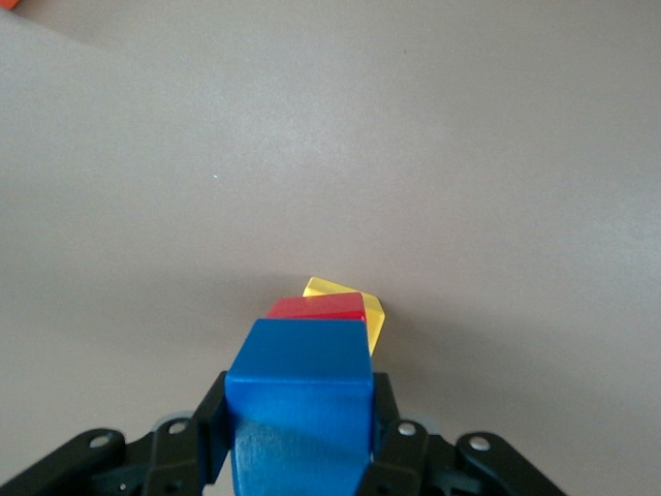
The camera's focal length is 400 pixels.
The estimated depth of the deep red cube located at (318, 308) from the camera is 21.5 centimeters.
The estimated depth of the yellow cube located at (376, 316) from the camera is 23.6 centimeters.
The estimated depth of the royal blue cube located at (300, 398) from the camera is 13.4 centimeters.
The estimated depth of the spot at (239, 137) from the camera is 27.4 centimeters.
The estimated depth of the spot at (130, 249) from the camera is 28.3 centimeters.
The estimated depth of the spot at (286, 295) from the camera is 28.3 centimeters.
